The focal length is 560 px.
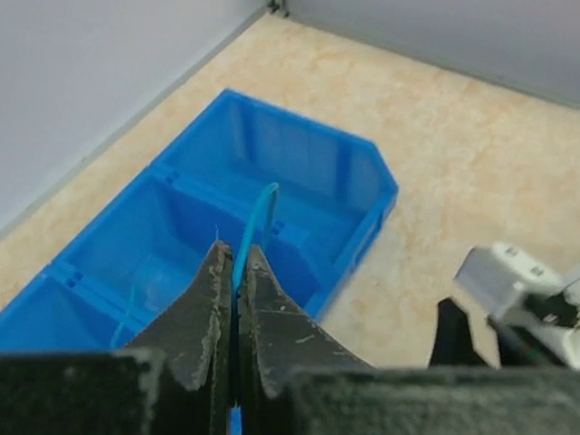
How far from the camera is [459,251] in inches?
26.30

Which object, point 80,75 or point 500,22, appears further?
point 500,22

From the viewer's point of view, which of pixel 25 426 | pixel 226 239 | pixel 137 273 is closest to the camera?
pixel 25 426

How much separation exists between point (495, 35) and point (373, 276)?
1.507 feet

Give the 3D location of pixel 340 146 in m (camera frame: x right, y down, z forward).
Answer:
(0.056, -0.082, 0.641)

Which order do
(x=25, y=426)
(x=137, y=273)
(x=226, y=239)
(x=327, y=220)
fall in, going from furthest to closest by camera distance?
(x=327, y=220)
(x=137, y=273)
(x=226, y=239)
(x=25, y=426)

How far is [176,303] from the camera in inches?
3.86

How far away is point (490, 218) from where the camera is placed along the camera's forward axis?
0.694m

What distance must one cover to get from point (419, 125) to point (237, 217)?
350mm

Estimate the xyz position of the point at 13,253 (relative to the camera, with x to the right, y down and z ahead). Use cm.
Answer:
(-35.2, 4.6, 68.2)

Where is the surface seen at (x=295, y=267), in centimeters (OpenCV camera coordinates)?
(0.4, 5.0, 56.8)

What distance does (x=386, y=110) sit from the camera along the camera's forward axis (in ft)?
2.684

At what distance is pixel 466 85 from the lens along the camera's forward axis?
84.2 centimetres

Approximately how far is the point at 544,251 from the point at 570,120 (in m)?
0.231

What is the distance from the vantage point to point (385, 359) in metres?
0.591

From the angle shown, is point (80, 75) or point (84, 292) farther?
point (80, 75)

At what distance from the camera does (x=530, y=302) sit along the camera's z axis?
299mm

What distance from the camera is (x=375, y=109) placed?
82.1cm

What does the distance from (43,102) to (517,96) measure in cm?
66.2

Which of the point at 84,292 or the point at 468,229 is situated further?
the point at 468,229

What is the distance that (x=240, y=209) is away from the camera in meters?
0.571

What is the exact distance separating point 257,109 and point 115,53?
0.252 meters

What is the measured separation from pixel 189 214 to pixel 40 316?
0.187 m
